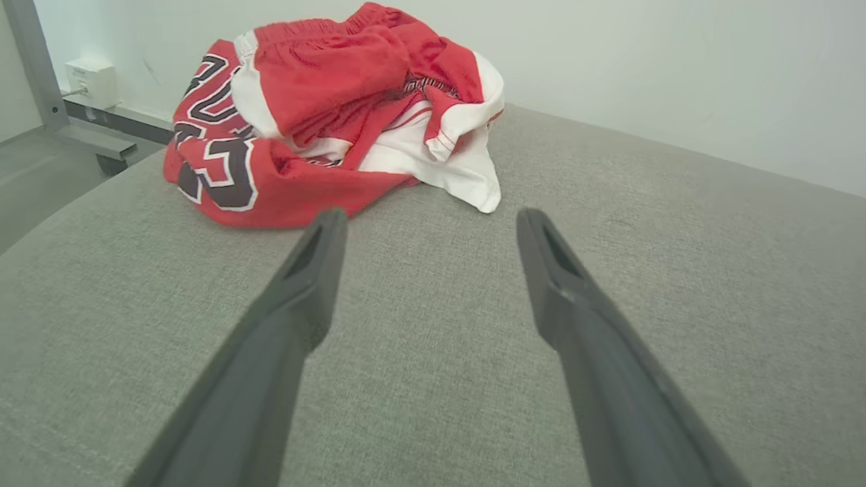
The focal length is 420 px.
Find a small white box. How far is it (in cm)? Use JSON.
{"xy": [91, 74], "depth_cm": 86.0}
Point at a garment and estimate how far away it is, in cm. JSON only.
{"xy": [336, 109], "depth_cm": 29.0}
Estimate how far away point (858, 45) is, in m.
0.55
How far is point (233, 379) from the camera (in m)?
0.06
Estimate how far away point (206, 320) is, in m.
0.22
